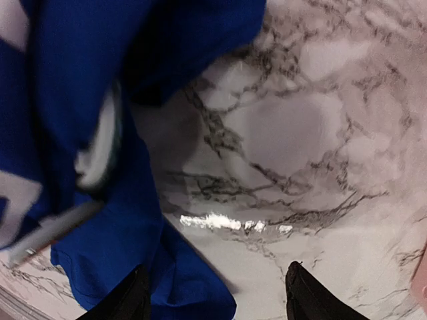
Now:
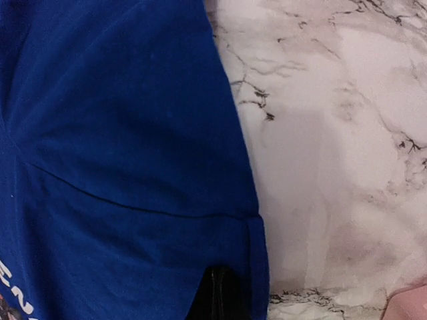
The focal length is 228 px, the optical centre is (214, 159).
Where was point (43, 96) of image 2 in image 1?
out of view
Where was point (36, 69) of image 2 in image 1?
out of view
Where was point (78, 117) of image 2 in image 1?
out of view
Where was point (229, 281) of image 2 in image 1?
on the gripper
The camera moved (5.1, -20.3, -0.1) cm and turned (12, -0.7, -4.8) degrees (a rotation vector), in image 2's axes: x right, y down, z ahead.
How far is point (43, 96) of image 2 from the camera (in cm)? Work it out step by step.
Match in image 1: out of view, so can't triangulate
Depth by eye ≈ 9.9 cm
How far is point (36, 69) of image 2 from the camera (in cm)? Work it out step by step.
Match in image 1: out of view, so can't triangulate
Depth by eye ≈ 10.0 cm
